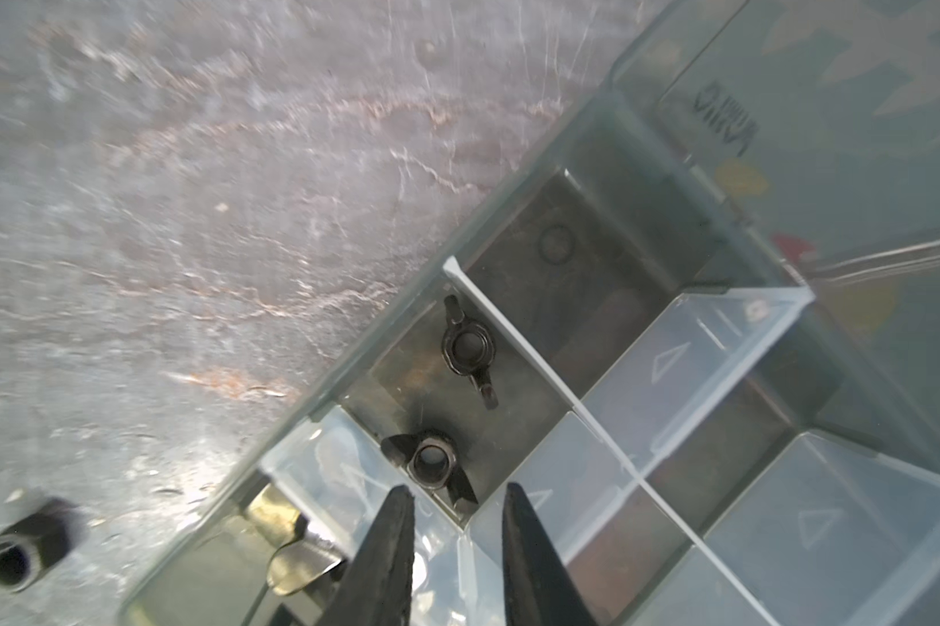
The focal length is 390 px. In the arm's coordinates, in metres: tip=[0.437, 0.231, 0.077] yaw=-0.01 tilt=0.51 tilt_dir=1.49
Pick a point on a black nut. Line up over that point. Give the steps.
Black nut: pixel (27, 552)
Where the gripper would land: (455, 444)
Gap right in the image ≈ -0.158 m
Gap up in the image ≈ -0.037 m
Image right, in the arm's axes = (cos(yaw), sin(yaw)) = (cos(-0.01), sin(-0.01)) = (1.000, -0.010)
Image up, in the arm's axes = (-sin(yaw), cos(yaw)) = (0.010, 1.000)
Move = gap right × image right + gap up × image up = -0.158 × (1.000, -0.010) + (-0.037) × (0.010, 1.000) = (-0.158, -0.035) m
Target = tip + move = (0.437, 0.231) + (-0.158, -0.035) = (0.279, 0.196) m
Length of the move = √((-0.158)² + (-0.035)²) = 0.162 m
Already lined up (within 0.02 m)? 0.162 ≥ 0.02, so no
